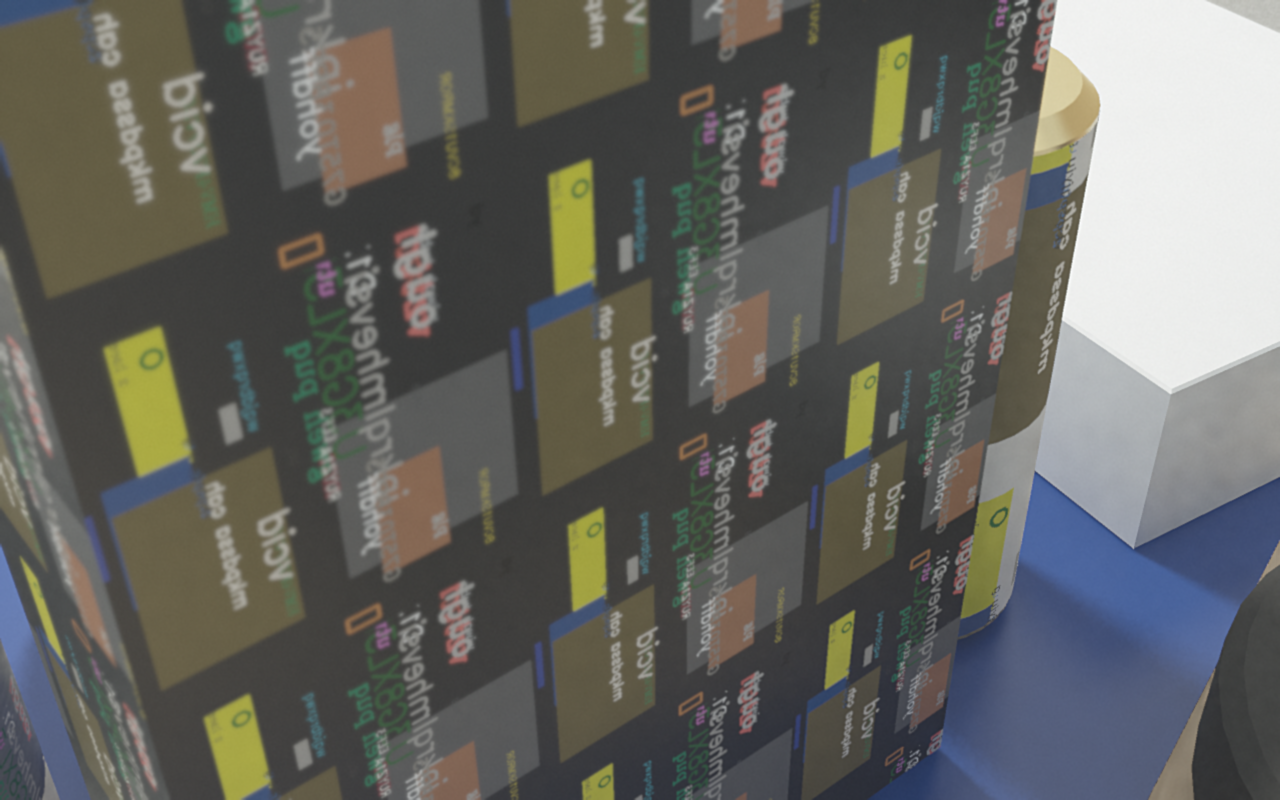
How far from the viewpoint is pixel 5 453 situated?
192 millimetres

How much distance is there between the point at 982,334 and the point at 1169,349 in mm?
124

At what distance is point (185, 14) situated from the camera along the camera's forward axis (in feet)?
0.482

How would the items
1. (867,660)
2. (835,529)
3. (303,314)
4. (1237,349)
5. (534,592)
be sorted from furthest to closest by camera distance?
1. (1237,349)
2. (867,660)
3. (835,529)
4. (534,592)
5. (303,314)

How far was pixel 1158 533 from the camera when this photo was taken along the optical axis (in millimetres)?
389

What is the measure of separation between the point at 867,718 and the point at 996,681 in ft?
0.188

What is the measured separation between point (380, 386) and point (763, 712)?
12.4 centimetres

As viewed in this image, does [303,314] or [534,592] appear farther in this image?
[534,592]

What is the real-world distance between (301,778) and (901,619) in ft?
0.428

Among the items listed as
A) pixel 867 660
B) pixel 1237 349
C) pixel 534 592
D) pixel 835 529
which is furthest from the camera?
pixel 1237 349

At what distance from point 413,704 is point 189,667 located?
3.9cm

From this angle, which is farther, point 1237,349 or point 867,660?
point 1237,349

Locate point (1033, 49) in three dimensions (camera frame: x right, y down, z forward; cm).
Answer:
(6.0, -5.3, 23.6)

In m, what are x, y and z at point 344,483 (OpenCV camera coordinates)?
(-0.036, 0.010, 0.189)

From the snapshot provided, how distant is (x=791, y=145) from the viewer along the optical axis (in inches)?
8.32

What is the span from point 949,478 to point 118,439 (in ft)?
0.535

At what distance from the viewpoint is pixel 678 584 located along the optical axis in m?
0.244

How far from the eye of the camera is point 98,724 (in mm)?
220

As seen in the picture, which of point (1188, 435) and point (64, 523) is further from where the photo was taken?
point (1188, 435)

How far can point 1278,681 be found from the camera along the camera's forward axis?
307mm

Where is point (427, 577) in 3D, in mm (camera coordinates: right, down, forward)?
(-28, 24, 206)

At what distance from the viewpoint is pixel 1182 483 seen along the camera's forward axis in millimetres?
382

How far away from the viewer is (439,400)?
0.192m
